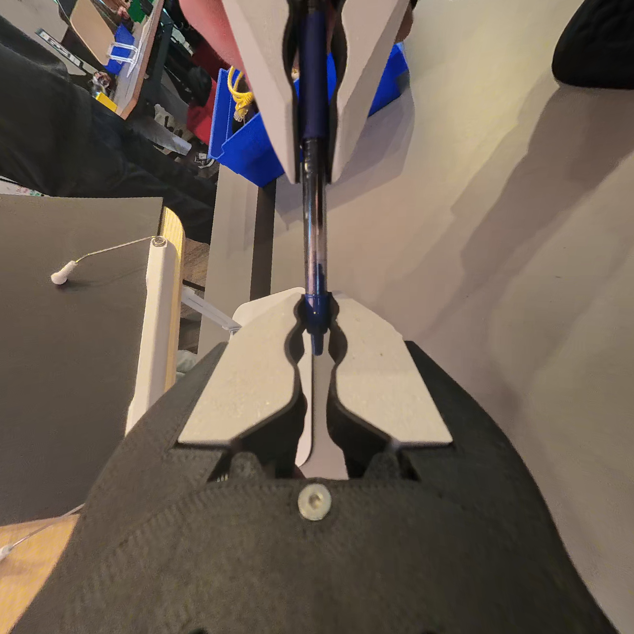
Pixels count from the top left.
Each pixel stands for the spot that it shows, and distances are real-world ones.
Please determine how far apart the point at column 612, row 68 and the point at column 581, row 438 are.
About 0.291 m
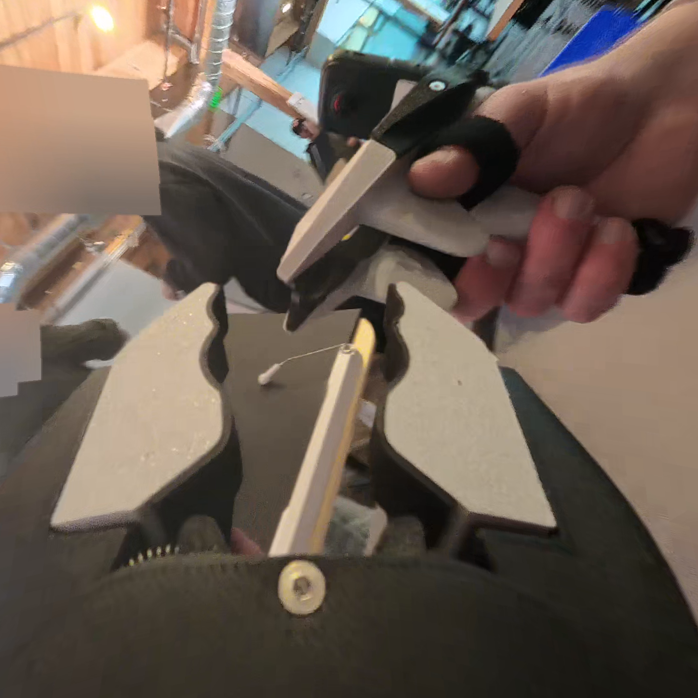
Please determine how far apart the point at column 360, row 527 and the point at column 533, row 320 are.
About 0.843 m
